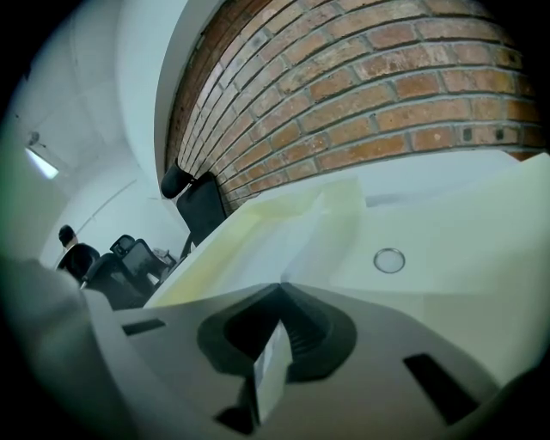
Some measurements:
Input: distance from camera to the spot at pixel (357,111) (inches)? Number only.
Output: 8.7
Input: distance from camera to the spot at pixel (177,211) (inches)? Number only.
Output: 96.4
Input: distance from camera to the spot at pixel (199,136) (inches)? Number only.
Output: 22.1
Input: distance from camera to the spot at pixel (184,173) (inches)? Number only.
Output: 25.3
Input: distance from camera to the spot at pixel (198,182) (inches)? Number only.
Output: 30.9
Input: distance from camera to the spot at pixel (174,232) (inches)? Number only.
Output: 94.7
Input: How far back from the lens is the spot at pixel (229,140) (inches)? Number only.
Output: 19.1
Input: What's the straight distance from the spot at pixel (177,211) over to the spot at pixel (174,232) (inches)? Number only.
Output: 18.3
